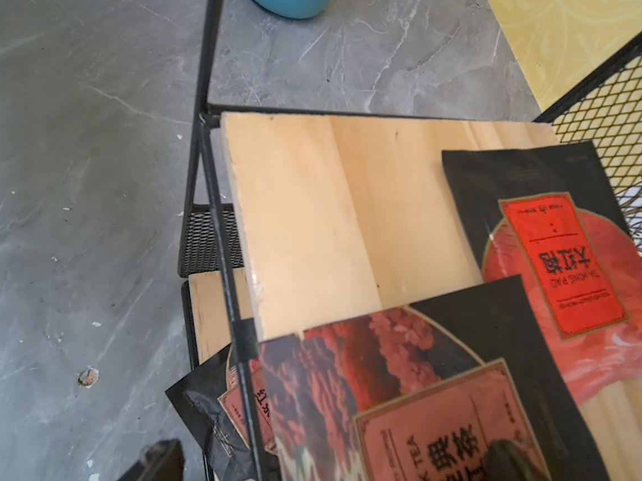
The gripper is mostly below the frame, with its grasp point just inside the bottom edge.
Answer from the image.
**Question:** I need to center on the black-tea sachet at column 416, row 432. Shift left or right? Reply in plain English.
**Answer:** right

